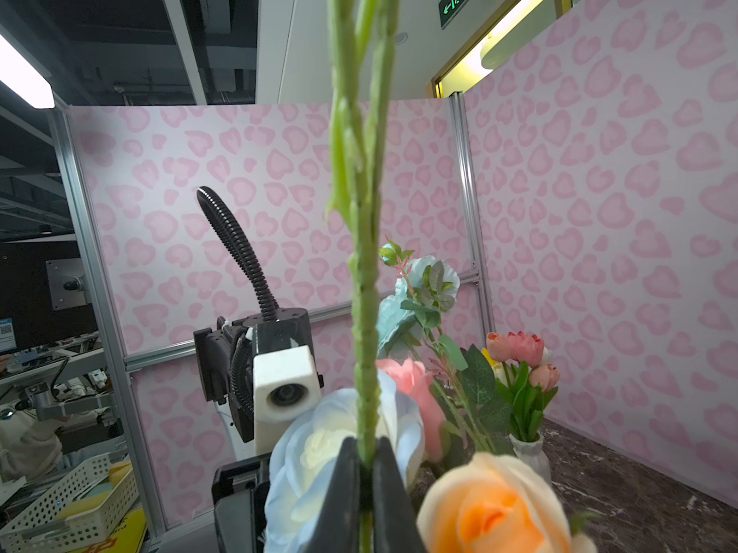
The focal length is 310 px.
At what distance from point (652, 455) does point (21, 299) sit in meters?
1.437

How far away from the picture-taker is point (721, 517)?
0.533 m

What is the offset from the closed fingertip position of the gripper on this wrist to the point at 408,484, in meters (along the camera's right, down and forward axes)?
(0.019, 0.038, 0.047)

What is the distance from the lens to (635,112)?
618 mm

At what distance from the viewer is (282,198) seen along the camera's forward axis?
0.837 meters

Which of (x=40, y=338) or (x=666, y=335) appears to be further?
(x=40, y=338)

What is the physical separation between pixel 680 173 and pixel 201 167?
39.57 inches

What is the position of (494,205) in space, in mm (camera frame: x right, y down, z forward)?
(389, -204, 969)

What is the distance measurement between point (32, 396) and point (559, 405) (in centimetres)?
136.6

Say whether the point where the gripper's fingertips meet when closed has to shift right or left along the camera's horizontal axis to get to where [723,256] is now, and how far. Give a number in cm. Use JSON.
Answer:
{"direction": "right", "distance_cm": 60.8}

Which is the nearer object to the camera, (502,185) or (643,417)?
(643,417)

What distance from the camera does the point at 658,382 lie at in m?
0.655

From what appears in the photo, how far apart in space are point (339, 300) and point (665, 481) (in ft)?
2.592

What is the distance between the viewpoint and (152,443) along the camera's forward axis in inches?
28.35

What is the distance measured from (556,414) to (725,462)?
33.6cm

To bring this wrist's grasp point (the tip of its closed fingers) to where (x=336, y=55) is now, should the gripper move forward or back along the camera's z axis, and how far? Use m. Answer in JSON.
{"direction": "back", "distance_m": 0.024}

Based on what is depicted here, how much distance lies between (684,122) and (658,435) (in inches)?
22.89

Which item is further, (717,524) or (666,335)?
(666,335)

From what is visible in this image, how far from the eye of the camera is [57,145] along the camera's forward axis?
632 millimetres

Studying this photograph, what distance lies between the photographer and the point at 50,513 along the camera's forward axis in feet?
2.462

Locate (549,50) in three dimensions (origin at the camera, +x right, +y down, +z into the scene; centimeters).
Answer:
(42.7, -50.0, 74.2)

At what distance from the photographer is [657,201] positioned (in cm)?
61.0

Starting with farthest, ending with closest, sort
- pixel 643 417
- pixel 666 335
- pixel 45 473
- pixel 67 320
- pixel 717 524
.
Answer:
pixel 45 473, pixel 67 320, pixel 643 417, pixel 666 335, pixel 717 524

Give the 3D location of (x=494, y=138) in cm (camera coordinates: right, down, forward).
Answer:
(36.9, -38.0, 92.5)

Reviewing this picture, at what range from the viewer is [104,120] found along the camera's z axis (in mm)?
683

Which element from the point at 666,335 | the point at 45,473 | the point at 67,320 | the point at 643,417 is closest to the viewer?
the point at 666,335

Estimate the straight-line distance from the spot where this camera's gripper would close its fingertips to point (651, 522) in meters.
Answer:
0.749
